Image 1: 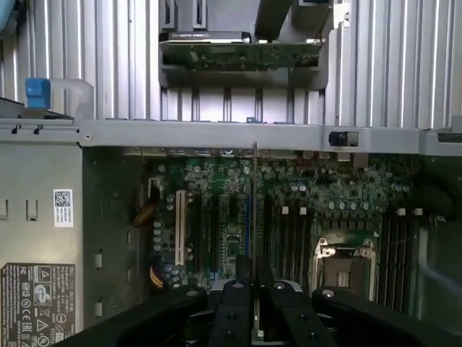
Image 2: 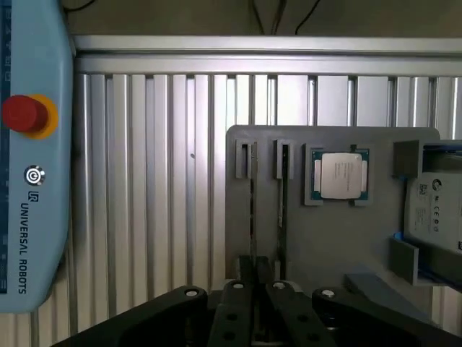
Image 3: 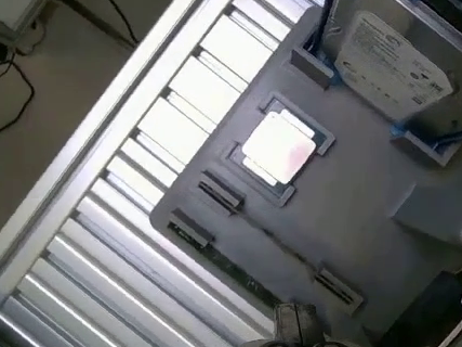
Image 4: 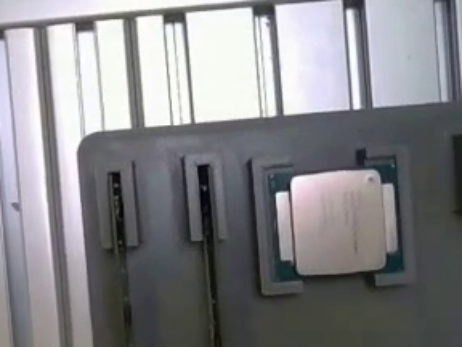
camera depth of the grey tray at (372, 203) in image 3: 308 mm
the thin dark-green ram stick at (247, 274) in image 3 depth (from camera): 319 mm
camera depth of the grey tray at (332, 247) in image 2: 276 mm
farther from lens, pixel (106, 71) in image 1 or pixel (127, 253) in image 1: Pixel (106, 71) in image 1
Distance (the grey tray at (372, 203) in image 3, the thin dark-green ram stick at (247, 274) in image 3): 107 mm
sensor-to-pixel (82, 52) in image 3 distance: 1275 mm
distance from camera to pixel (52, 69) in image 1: 348 mm
